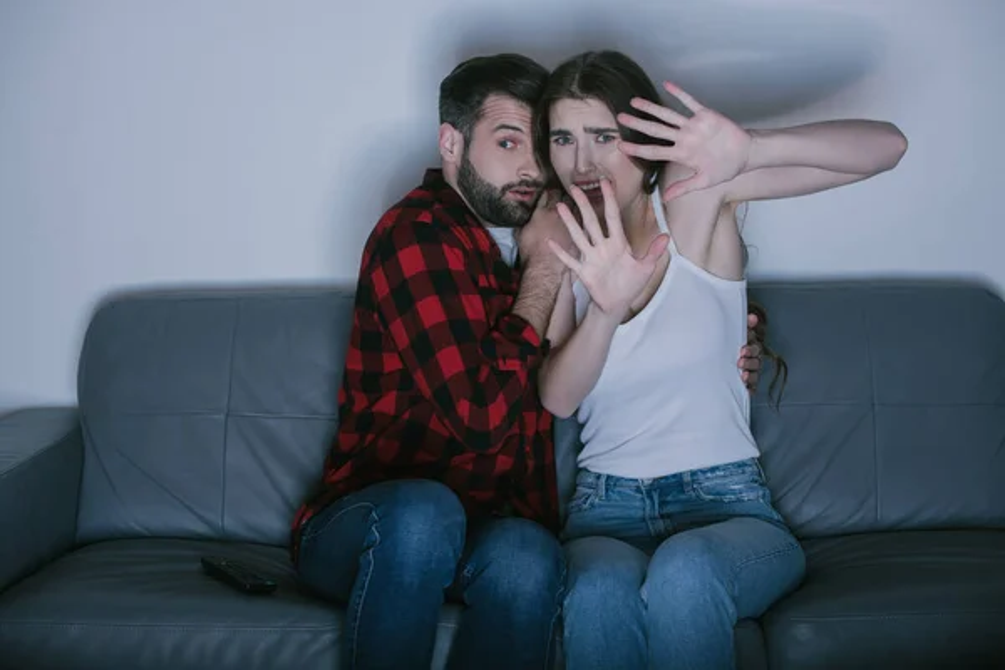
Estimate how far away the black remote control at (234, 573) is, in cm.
201.4
